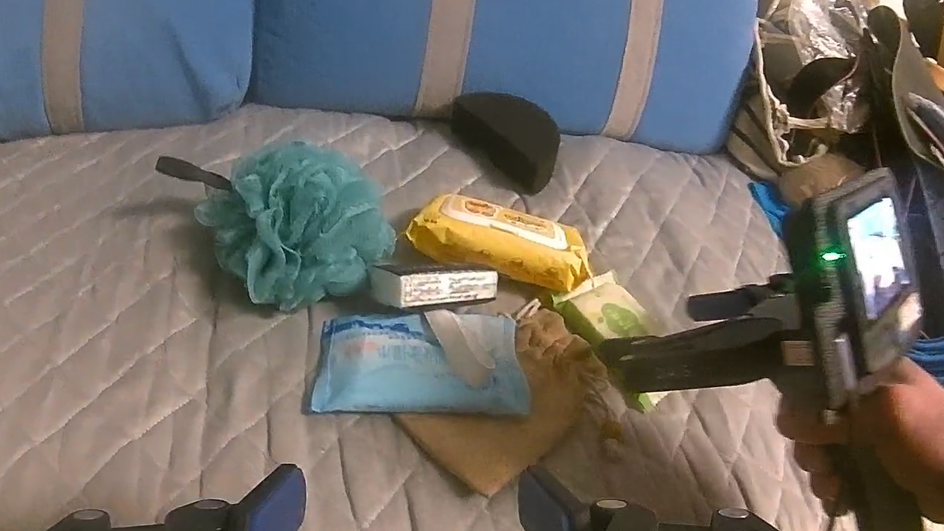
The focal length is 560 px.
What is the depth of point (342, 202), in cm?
32.2
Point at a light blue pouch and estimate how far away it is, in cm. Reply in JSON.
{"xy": [377, 362], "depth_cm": 32.7}
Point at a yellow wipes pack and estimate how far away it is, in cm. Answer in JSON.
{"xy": [536, 250], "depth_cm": 38.0}
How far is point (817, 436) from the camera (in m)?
0.217
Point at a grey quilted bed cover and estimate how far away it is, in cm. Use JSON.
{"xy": [36, 341], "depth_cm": 31.2}
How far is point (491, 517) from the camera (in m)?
0.288
